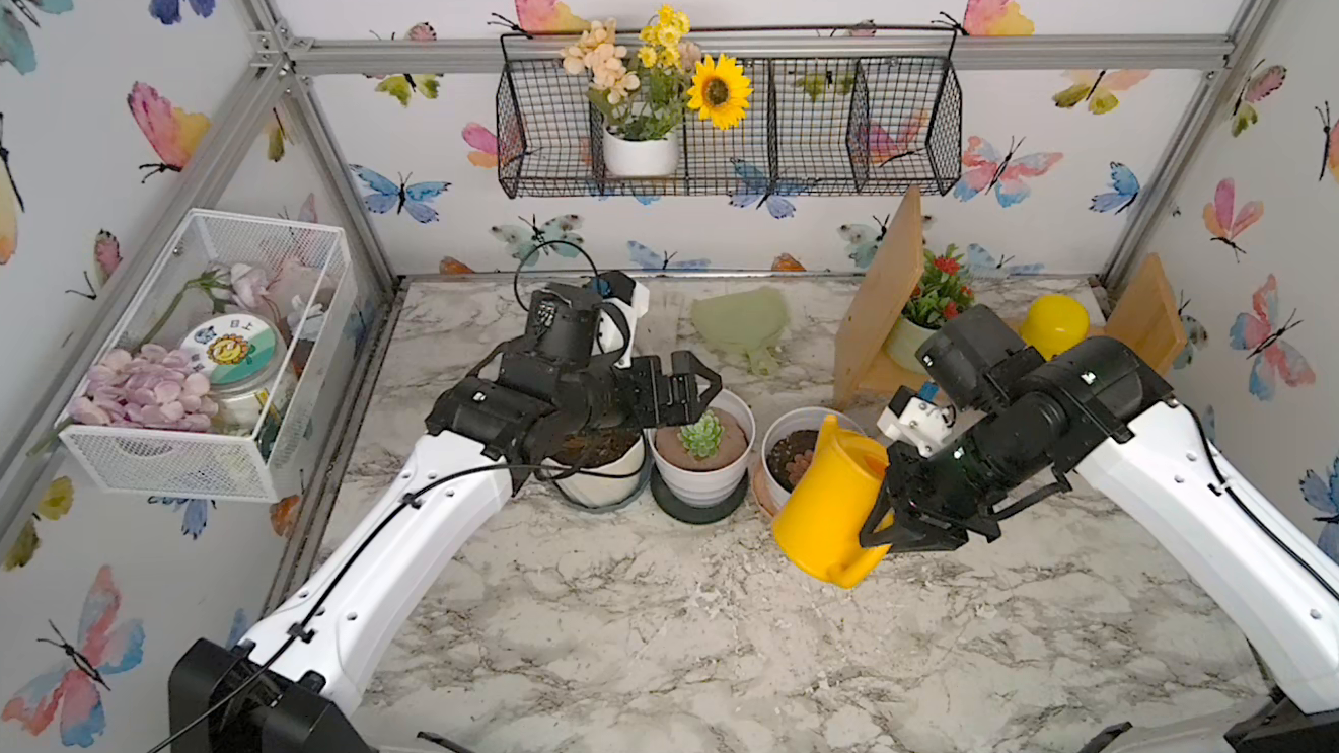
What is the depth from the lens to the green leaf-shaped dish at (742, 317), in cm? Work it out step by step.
Opposite edges: (699, 295), (786, 339)
Real size ≈ 15.2 cm
Size in pixels = √((786 - 699)² + (339 - 295)²) = 97 px
Focal length ≈ 760 px
Distance from the camera = focal length · real size / size in pixels = 760 · 15.2 / 97 = 119.1 cm
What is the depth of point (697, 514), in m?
0.953
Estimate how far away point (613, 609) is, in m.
0.895
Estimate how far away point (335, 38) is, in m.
0.944
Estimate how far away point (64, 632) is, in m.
0.665
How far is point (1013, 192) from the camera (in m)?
1.153
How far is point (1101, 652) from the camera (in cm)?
86.4
